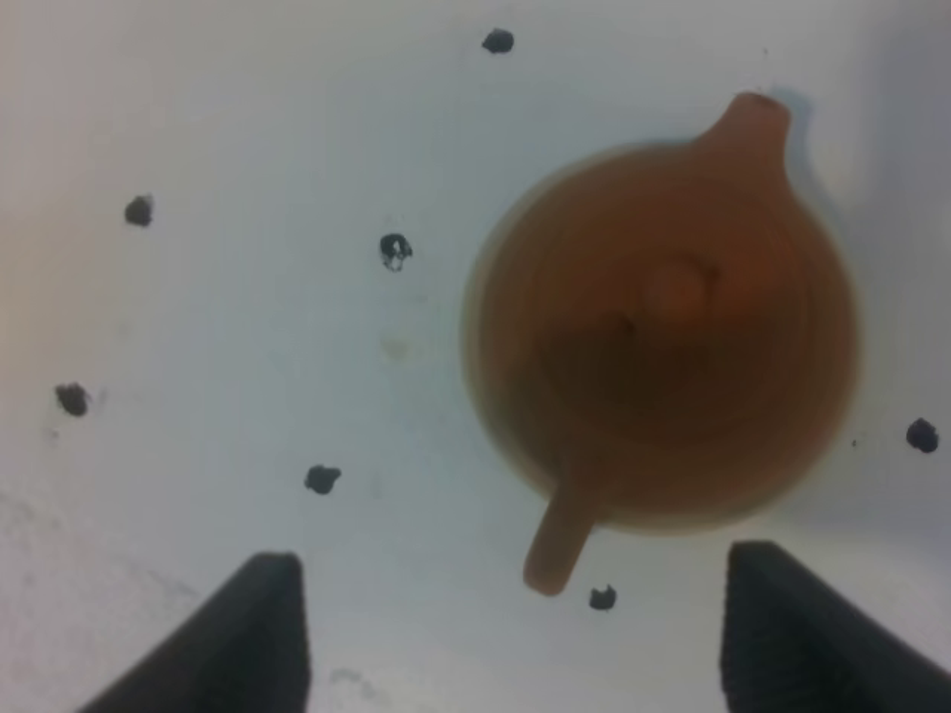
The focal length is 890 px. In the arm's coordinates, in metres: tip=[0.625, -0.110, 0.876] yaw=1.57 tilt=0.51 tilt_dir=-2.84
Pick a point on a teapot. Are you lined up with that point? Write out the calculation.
Teapot: pixel (669, 334)
Spot straight below the gripper: (552, 533)
Gap right in the picture ≈ 0.026 m
Gap up in the picture ≈ 0.042 m
Picture right, in the arm's axes = (cos(yaw), sin(yaw)) = (cos(1.57), sin(1.57)) = (0.001, 1.000)
Picture up, in the arm's axes = (-sin(yaw), cos(yaw)) = (-1.000, 0.001)
Move = gap right × picture right + gap up × picture up = 0.026 × (0.001, 1.000) + 0.042 × (-1.000, 0.001) = (-0.042, 0.026) m
Target = tip + move = (0.625, -0.110) + (-0.042, 0.026) = (0.583, -0.084) m
Distance to move = √((-0.042)² + 0.026²) = 0.049 m
Lined up (within 0.02 m)? 0.049 ≥ 0.02, so no
